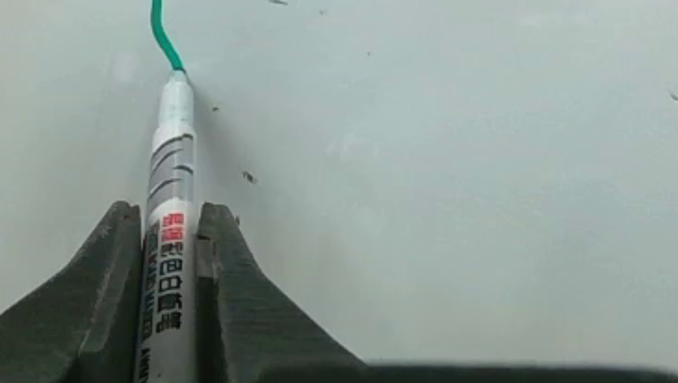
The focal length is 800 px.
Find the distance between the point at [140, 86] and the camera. About 0.198m.
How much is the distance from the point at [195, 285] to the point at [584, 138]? My estimate is 0.110m.
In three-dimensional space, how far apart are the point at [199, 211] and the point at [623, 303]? Estimated: 0.111m.
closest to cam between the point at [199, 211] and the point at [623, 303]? I'd say the point at [199, 211].
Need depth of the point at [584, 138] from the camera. I'd say 0.185m.
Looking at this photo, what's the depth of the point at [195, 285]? 0.106m.
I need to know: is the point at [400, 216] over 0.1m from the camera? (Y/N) Y
